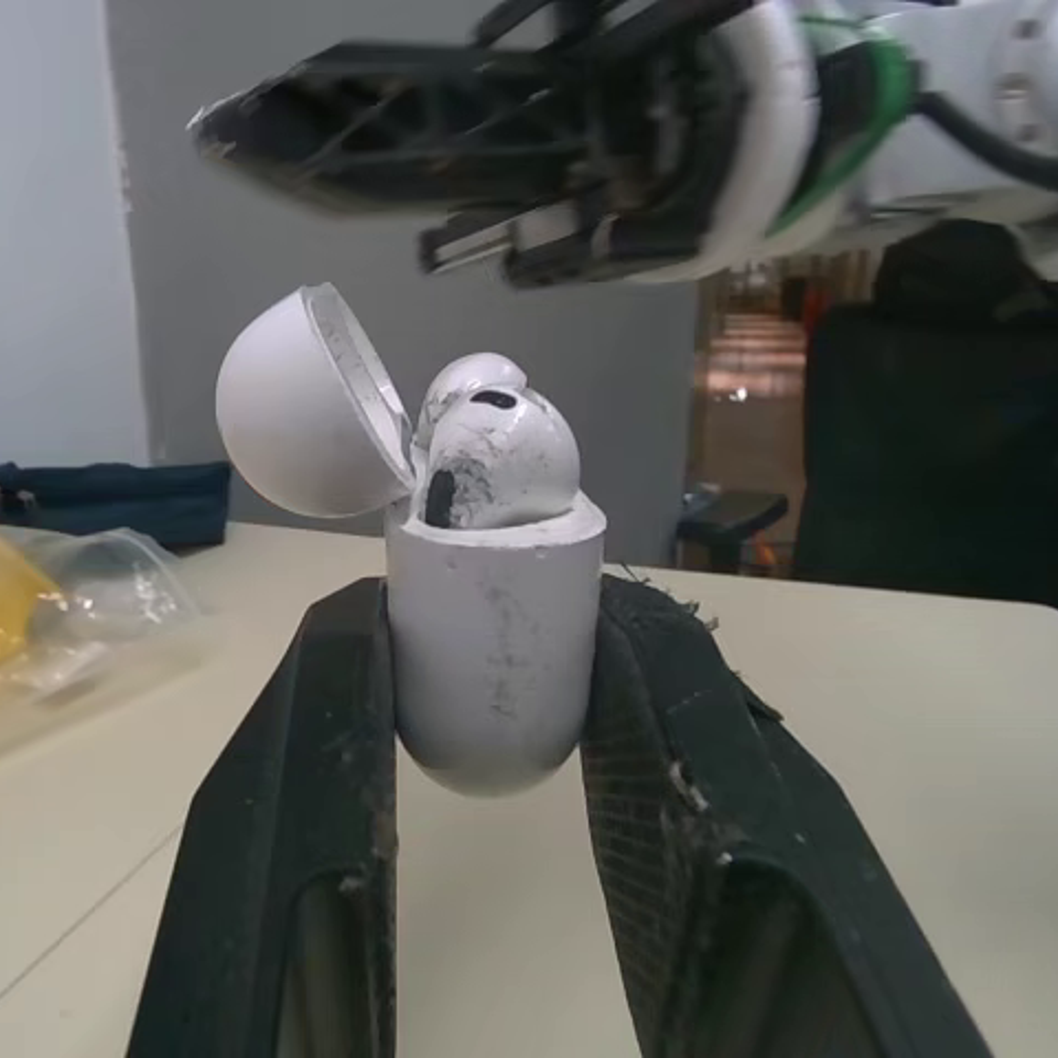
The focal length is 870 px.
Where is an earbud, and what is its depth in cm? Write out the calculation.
Pixel: (503, 461)
Endpoints: (428, 457), (578, 457)
Span in the image = 578 − 428 = 150 px
True span ≈ 1.3 cm
Distance from the camera = focal length × true span ÷ span in the image = 870 × 1.3 ÷ 150 = 7.5 cm
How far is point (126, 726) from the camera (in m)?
0.44
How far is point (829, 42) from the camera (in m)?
0.18
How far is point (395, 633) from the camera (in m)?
0.08
